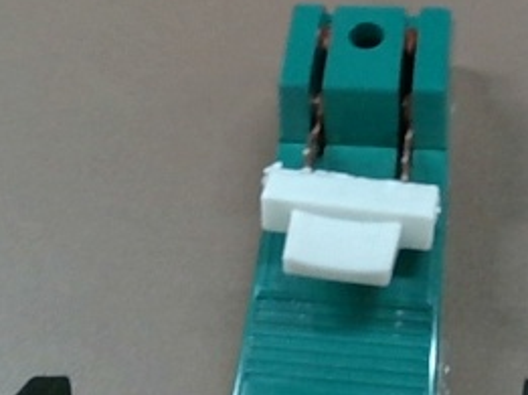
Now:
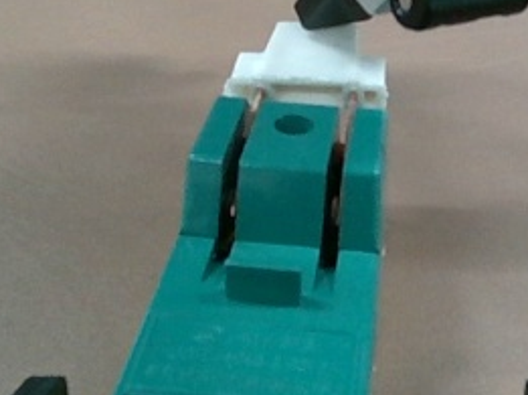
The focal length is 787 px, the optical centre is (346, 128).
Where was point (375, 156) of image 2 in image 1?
[439, 74]
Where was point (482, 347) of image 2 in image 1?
out of view
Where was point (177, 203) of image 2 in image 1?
[267, 60]
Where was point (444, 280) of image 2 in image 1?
[507, 128]
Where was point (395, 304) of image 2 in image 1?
[464, 155]
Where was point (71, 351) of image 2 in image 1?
[204, 216]
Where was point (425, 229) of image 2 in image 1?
[491, 74]
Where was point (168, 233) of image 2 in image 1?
[264, 94]
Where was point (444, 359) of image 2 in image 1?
[506, 207]
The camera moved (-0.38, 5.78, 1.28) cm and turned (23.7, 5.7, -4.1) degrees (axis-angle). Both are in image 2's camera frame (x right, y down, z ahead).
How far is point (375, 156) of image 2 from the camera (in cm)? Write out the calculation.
Match in image 1: (439, 74)
Lens distortion: small
Without the rotation = (439, 74) rotated by (-23.7, -5.7, 4.1) degrees = (354, 415)
Shift in y = 415 − 156 = 259 px
Pixels from centre = 415 − 128 = 287 px
Depth = (focal length × move down − pixels from centre × move ahead) / shift = (787 × 5.78 − 287 × 1.28) / 259 = (4548.86 − 367.36) / 259 = 4181.5 / 259 = 16.1 cm
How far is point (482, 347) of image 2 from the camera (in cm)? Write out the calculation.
Match in image 1: out of view, so can't triangulate
Depth by eye ≈ 18.5 cm
